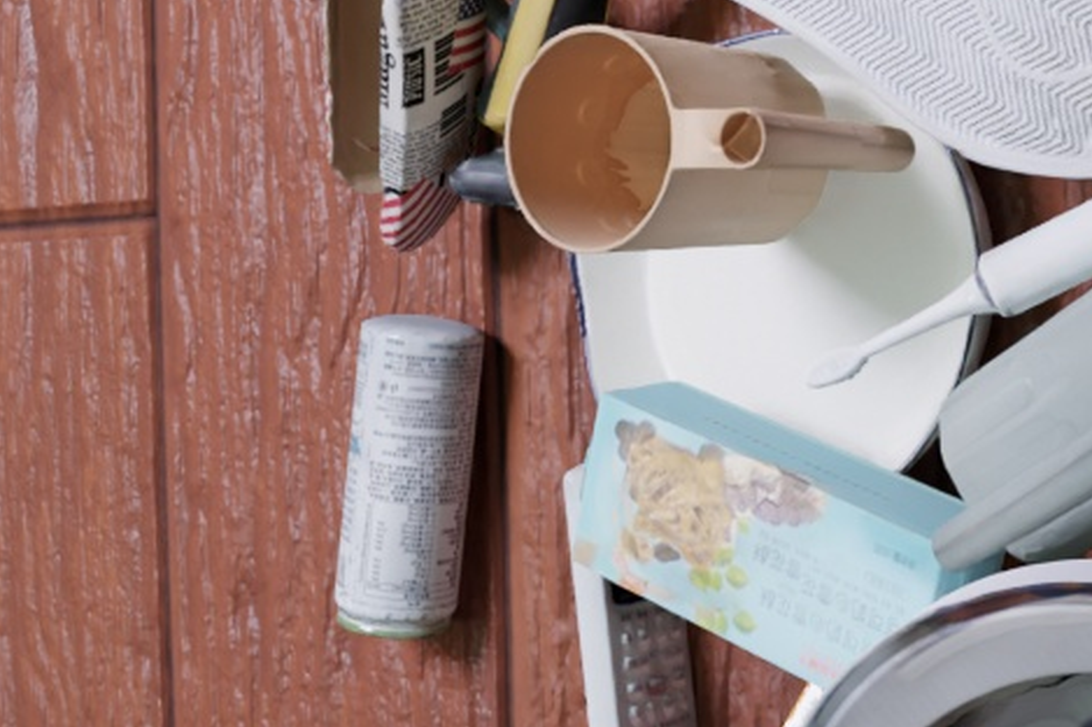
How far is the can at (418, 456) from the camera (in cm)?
101.0
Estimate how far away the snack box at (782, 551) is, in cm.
83.0
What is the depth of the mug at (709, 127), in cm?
81.2
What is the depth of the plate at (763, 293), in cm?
88.6
